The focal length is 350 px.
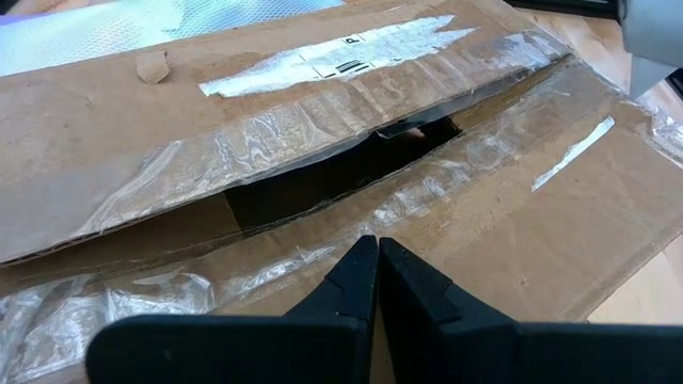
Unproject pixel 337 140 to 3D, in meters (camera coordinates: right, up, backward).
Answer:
(-0.002, 0.018, -0.114)

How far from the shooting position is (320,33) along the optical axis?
6.14 inches

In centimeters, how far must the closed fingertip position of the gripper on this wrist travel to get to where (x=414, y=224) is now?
1.8

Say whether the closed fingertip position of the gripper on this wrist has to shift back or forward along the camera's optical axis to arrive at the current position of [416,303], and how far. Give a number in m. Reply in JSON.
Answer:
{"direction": "back", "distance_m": 0.044}

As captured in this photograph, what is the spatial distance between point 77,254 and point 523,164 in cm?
15.5

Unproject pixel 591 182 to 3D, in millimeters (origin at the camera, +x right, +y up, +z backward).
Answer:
(96, 5, -133)

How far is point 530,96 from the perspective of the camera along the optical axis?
157 millimetres

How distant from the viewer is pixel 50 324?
0.091m

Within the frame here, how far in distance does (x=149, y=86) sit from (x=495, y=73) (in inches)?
5.45

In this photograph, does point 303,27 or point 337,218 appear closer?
point 337,218

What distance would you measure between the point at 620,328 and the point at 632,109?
164 millimetres

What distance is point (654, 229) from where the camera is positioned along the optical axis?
0.409 ft

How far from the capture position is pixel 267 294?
0.331 ft

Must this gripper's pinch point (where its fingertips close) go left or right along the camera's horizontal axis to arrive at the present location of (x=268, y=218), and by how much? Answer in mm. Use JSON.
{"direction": "left", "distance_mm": 36}

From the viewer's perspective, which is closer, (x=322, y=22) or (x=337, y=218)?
(x=337, y=218)

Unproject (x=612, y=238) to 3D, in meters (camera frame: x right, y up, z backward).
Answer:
(0.096, -0.015, -0.122)

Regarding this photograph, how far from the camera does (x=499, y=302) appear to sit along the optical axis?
0.350 ft

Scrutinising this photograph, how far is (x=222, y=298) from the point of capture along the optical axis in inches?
3.93

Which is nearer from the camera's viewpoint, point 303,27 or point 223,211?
point 223,211

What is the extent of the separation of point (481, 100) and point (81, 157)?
149 mm

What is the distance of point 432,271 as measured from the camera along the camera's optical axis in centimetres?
8.0

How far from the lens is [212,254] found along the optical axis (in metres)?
0.106

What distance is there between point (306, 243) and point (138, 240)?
0.051 meters

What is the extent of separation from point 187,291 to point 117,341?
0.229 ft

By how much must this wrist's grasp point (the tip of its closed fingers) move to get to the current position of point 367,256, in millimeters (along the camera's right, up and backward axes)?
(-4, 3, 22)
